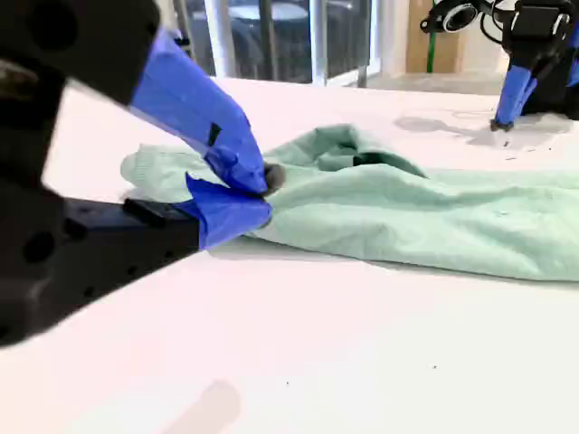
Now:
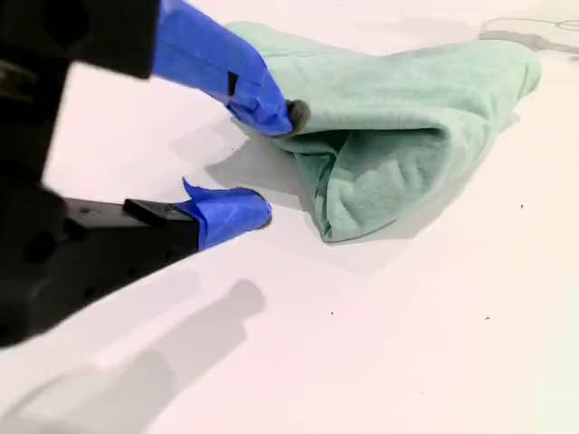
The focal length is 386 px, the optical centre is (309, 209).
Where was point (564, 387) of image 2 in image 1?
[525, 397]
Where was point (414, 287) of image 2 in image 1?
[373, 321]
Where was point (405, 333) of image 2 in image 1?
[370, 366]
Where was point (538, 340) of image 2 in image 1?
[493, 356]
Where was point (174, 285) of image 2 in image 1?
[124, 352]
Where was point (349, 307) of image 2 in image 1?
[312, 349]
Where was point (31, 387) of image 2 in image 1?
out of view
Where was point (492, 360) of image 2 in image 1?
[455, 381]
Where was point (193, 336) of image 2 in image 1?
[147, 402]
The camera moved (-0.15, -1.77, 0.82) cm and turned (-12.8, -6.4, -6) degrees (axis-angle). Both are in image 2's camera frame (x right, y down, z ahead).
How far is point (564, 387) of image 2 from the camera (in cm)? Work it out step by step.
Same point in image 1: (525, 397)
Lens distortion: too large to triangulate
Depth by eye ≈ 13.6 cm
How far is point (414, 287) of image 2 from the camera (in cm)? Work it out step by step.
Same point in image 1: (373, 321)
Lens distortion: too large to triangulate
Depth by eye ≈ 17.0 cm
